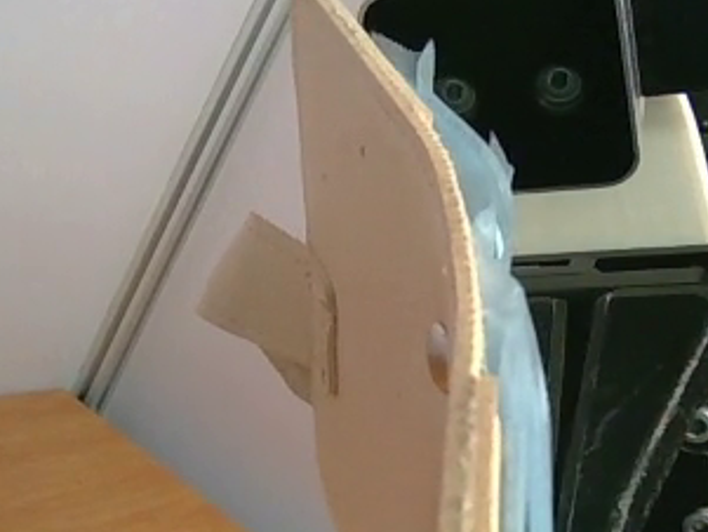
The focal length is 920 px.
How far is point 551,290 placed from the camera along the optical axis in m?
0.167

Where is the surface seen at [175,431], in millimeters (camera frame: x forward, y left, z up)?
(993, 185, -175)

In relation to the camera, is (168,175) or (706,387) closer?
(706,387)

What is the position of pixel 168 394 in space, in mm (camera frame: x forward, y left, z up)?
(999, 192, -136)

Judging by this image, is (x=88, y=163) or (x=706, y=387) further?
(x=88, y=163)

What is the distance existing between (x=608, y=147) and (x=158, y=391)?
2.931 feet

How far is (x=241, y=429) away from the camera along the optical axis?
957 millimetres

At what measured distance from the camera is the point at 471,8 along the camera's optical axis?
0.151 m

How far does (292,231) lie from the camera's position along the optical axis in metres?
0.939

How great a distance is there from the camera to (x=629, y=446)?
13.5 cm

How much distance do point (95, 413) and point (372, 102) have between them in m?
0.968

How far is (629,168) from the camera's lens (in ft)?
0.531

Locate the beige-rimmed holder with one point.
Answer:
(462, 516)

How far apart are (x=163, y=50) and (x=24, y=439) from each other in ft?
1.224

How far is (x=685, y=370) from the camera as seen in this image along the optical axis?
0.472ft

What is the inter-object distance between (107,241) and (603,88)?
0.841 m

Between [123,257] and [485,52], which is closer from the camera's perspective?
[485,52]

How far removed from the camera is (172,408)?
0.996 meters
